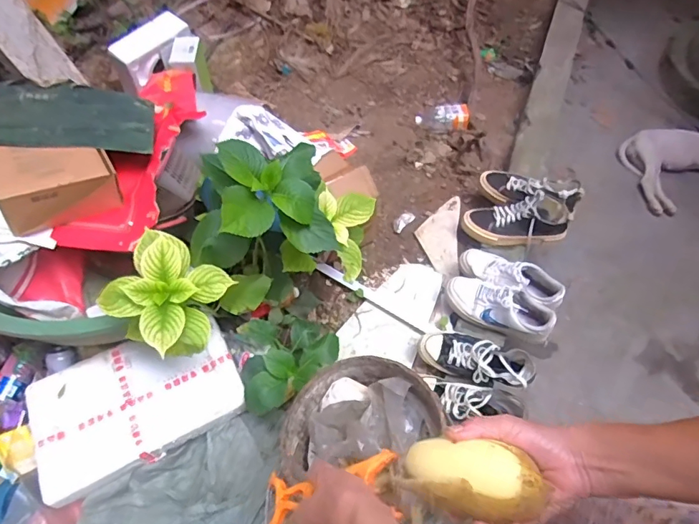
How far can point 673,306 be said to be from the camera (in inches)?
56.47

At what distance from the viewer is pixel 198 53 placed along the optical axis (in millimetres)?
1444

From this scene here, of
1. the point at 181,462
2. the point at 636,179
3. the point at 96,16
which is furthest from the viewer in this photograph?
the point at 96,16

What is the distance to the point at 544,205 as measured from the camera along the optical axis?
1.25 metres

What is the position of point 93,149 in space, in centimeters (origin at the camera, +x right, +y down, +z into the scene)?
(-57.9, -25.5, 106.7)

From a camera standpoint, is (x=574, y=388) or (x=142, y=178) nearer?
(x=142, y=178)

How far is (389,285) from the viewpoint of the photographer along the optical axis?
1312 millimetres

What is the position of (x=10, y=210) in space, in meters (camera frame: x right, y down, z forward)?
(-0.710, -0.107, 0.988)

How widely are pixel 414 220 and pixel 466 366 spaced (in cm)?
50.2

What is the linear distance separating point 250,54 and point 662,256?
159.7cm

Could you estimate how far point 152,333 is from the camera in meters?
0.84

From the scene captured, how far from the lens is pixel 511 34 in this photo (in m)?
1.83

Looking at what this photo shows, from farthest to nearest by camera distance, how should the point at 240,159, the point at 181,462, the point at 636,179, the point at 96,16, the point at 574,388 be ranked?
the point at 96,16 → the point at 636,179 → the point at 574,388 → the point at 181,462 → the point at 240,159

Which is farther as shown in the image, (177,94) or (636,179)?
(636,179)

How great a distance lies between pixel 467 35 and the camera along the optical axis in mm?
1725

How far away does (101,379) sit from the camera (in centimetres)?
107.5

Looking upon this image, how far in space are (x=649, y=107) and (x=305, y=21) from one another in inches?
51.59

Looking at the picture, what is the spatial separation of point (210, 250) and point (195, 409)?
1.201 feet

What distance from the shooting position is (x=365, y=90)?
1.69m

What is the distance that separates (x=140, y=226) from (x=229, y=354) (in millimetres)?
365

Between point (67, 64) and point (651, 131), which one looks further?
point (651, 131)

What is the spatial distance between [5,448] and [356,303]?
2.789 ft

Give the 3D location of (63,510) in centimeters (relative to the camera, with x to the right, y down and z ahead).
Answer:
(-58.3, 50.7, 96.1)
